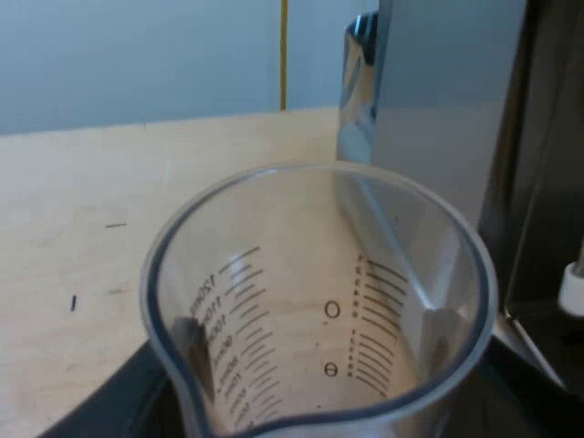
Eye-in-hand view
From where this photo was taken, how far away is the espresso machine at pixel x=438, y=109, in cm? 22.4cm, roughly.
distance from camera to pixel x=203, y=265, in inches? I'd estimate 4.1in.
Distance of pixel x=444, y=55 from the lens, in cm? 21.6cm, roughly.
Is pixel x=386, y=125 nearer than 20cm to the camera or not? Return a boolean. false
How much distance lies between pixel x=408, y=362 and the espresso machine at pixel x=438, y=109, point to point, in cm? Roughly 13.1cm in a straight line.
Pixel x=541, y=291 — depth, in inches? Roughly 8.7in from the viewpoint.
